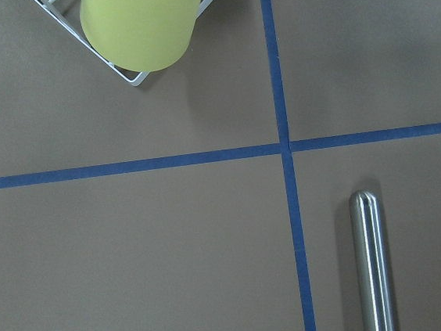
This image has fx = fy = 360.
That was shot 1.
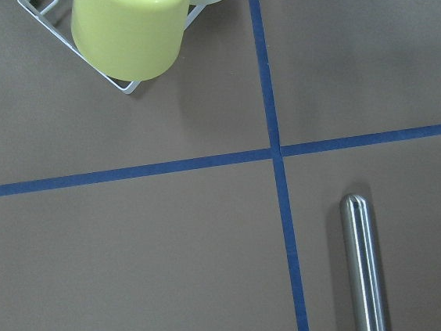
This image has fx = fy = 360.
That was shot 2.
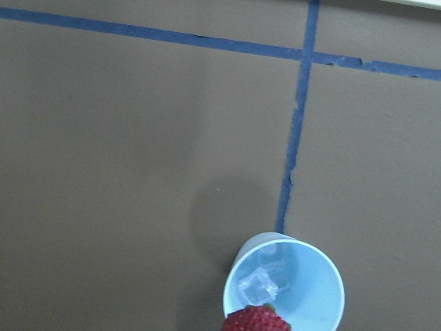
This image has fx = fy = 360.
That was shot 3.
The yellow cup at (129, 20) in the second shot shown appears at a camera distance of 0.197 metres.
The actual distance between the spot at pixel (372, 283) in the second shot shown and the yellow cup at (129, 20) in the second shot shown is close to 0.282 metres.
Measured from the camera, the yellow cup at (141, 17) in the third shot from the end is 0.198 metres away.
